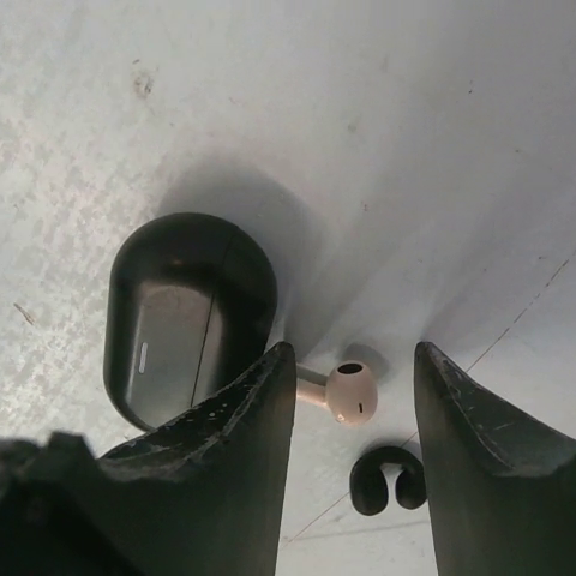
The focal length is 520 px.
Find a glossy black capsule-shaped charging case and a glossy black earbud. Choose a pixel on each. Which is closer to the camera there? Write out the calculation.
Glossy black capsule-shaped charging case: at (192, 279), depth ≈ 11.3 cm
Glossy black earbud: at (370, 491), depth ≈ 16.8 cm
Depths: 11.3 < 16.8
Closer to the camera: glossy black capsule-shaped charging case
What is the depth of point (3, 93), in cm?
11.4
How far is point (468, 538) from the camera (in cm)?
7.4
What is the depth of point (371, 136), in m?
0.118
